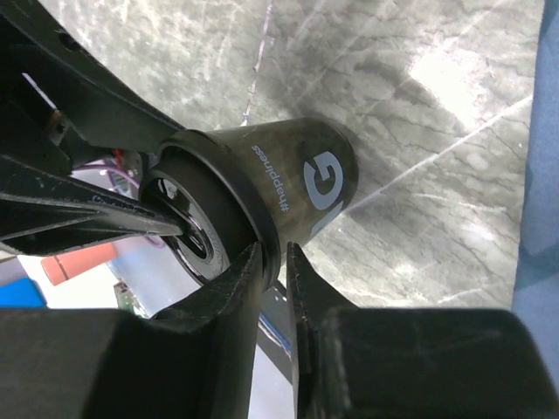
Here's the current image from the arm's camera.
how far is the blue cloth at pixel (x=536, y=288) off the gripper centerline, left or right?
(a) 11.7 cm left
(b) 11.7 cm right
b
